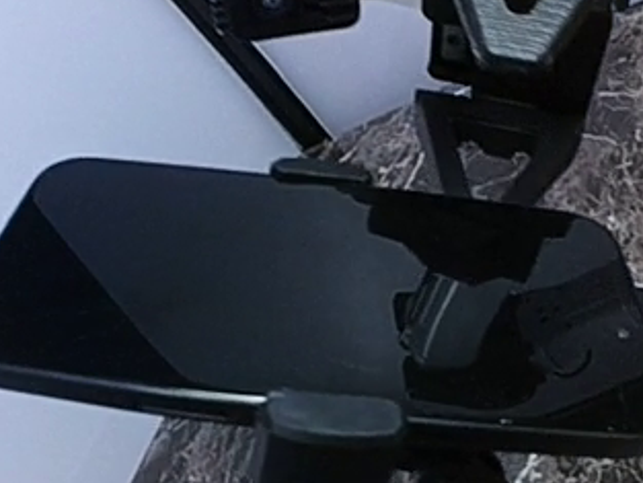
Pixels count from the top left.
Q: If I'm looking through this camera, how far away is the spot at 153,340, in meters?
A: It's roughly 0.127 meters from the lens.
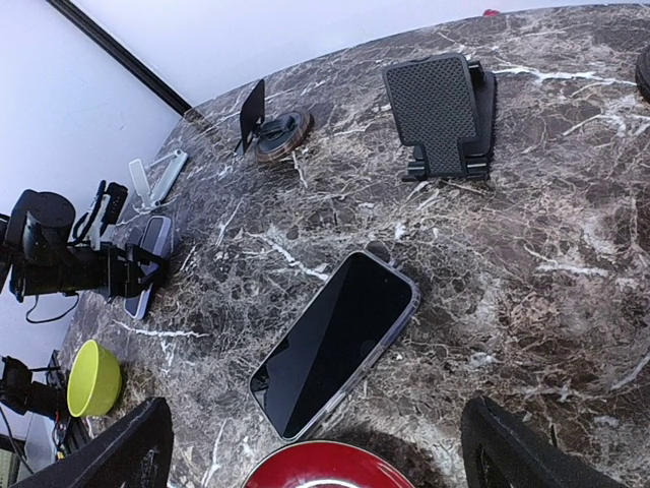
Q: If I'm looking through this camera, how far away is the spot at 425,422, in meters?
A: It's roughly 0.189 meters from the lens.
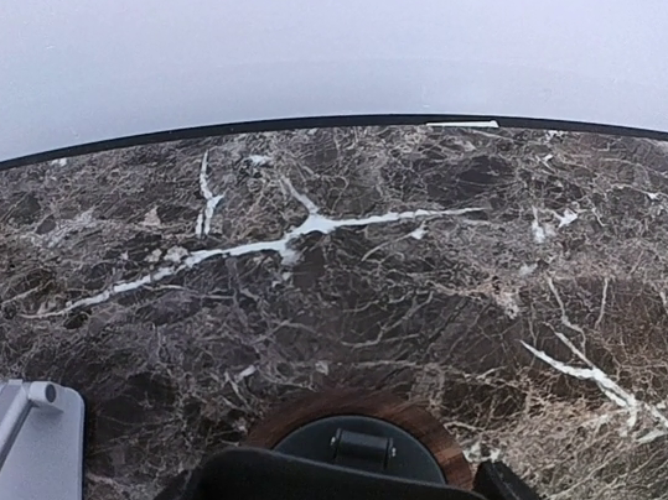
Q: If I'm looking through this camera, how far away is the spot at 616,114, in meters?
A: It's roughly 0.322 meters from the lens.
